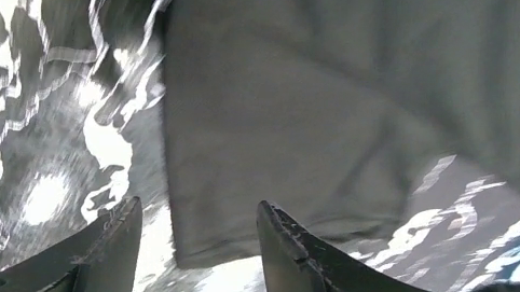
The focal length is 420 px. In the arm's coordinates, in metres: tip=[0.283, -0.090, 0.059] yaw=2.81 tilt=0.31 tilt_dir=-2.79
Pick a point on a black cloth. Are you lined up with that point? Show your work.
Black cloth: at (357, 38)
Where the gripper would land: (173, 131)
Gap right in the image ≈ 0.080 m
Gap up in the image ≈ 0.037 m
Image right, in the arm's axes = (cos(yaw), sin(yaw)) = (cos(2.81), sin(2.81)) = (-0.946, 0.326)
Image up, in the arm's axes = (-sin(yaw), cos(yaw)) = (-0.326, -0.946)
Move = gap right × image right + gap up × image up = 0.080 × (-0.946, 0.326) + 0.037 × (-0.326, -0.946) = (-0.088, -0.009) m
Goal = tip + move = (0.283, -0.090) + (-0.088, -0.009) = (0.195, -0.099) m
Distance to move = √((-0.088)² + (-0.009)²) = 0.088 m
Lined up (within 0.02 m)? 0.088 ≥ 0.02, so no
